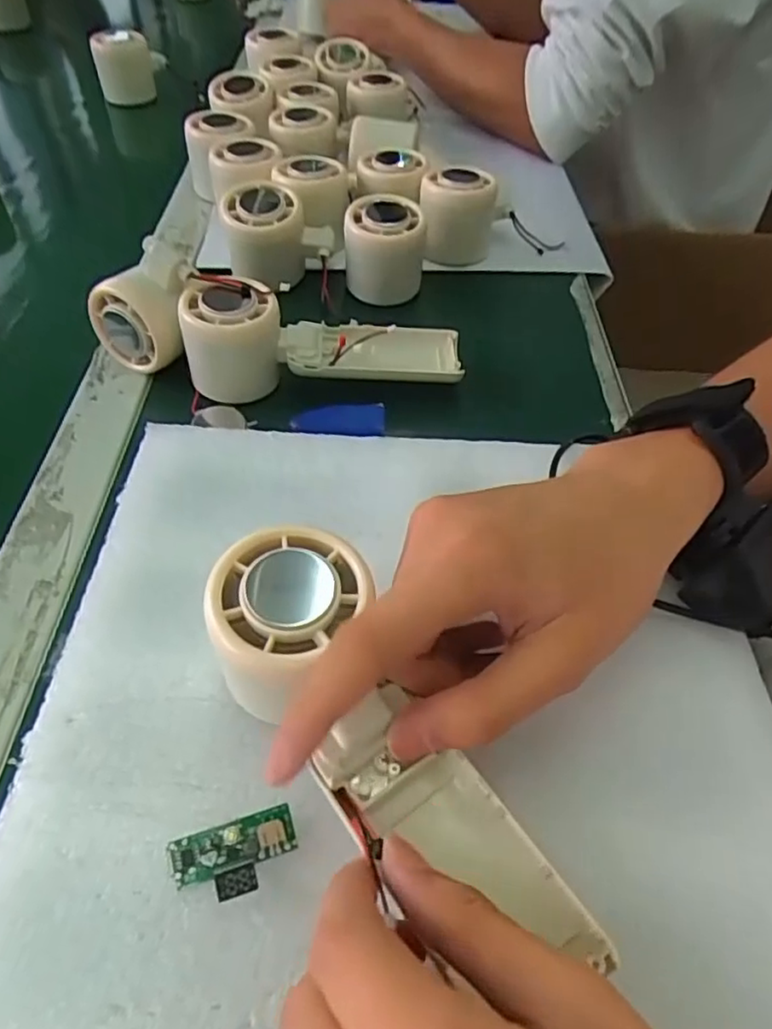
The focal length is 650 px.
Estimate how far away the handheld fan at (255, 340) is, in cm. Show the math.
Edges: (183, 340), (459, 340)
Actual size ~ 16.7 cm
Size in pixels = 459 - 183 = 276 px
Depth = focal length * actual size / size in pixels = 650 * 16.7 / 276 = 39.3 cm
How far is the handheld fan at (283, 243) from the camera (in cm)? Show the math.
Edges: (224, 233), (334, 233)
Actual size ~ 7.8 cm
Size in pixels = 334 - 224 = 110 px
Depth = focal length * actual size / size in pixels = 650 * 7.8 / 110 = 46.1 cm
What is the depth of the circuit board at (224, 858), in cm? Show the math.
Edges: (172, 878), (296, 837)
Actual size ~ 4.1 cm
Size in pixels = sqrt((296 - 172)**2 + (878 - 837)**2) = 131 px
Depth = focal length * actual size / size in pixels = 650 * 4.1 / 131 = 20.3 cm
